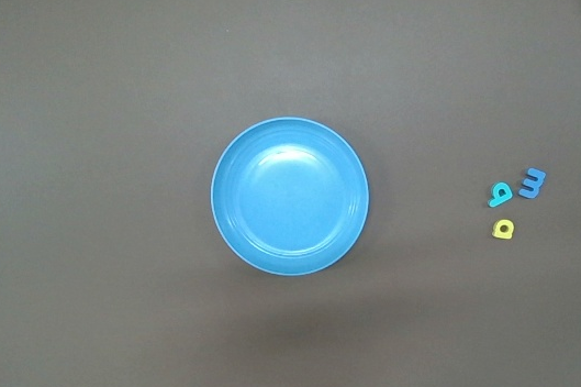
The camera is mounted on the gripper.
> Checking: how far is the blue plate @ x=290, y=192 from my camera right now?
54.5 centimeters
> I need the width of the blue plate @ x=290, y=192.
19.6 centimeters
